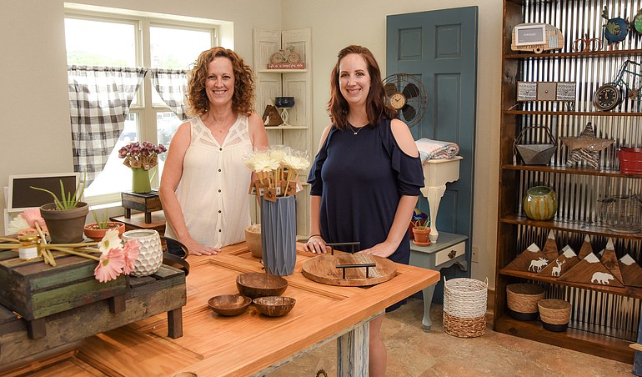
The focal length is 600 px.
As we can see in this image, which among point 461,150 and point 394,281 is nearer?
point 394,281

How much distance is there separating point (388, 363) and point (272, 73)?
301 centimetres

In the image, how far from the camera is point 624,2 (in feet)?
12.3

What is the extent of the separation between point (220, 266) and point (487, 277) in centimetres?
283

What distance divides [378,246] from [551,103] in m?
2.20

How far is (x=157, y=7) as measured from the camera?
464 centimetres

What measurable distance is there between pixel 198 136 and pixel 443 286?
2.50 meters

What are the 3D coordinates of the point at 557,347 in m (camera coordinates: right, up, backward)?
(1.54, -1.03, -3.89)

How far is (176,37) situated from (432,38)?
2158 mm

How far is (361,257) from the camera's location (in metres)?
2.23

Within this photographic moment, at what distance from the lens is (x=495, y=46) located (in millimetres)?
4312

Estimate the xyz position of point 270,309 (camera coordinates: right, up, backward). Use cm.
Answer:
(-14, -34, -170)

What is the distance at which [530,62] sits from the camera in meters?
4.14

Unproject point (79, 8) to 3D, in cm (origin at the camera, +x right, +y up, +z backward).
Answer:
(-174, 130, -432)

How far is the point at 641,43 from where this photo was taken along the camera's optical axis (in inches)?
146

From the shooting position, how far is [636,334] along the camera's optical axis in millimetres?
3851

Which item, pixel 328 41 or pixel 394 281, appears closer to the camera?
pixel 394 281

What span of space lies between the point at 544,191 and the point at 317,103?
2.27 meters

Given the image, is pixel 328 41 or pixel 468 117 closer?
pixel 468 117

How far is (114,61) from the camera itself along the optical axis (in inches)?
184

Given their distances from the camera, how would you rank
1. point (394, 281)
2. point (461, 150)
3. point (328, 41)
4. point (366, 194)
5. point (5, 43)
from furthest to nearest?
point (328, 41) > point (461, 150) > point (5, 43) > point (366, 194) > point (394, 281)

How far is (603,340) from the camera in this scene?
12.4 ft

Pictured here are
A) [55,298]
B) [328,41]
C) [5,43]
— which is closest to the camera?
[55,298]
